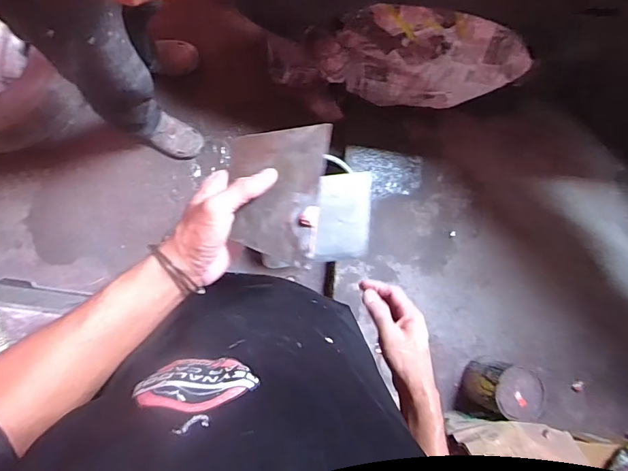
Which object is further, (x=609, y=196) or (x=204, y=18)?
(x=204, y=18)

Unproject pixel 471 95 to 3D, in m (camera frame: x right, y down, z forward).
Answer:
(0.472, -0.419, 1.300)

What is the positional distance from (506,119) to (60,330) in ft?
4.516

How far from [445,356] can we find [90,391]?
1080 mm

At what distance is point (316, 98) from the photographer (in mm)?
1452

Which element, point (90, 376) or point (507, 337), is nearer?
point (90, 376)

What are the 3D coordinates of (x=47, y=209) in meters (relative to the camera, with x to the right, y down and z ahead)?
(-0.823, -0.079, 1.371)

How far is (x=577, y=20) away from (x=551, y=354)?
91.8 centimetres

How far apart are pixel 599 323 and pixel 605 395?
207mm

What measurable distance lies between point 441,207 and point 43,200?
1.245m

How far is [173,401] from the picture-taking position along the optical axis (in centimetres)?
27.5

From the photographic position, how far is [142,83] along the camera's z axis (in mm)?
1000

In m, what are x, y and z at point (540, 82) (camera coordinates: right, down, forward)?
(0.643, -0.433, 1.224)

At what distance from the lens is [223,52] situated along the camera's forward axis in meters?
1.524

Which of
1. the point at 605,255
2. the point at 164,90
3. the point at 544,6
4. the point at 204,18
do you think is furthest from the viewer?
the point at 164,90

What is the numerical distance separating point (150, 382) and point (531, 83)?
130.9cm

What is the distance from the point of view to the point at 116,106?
3.516ft

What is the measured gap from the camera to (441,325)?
132.0 cm

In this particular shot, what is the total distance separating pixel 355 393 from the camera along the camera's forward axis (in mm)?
368

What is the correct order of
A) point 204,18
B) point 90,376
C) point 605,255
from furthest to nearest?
point 204,18, point 605,255, point 90,376

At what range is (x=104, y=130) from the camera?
1.379 meters

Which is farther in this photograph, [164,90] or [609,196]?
[164,90]

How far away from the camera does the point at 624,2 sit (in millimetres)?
904
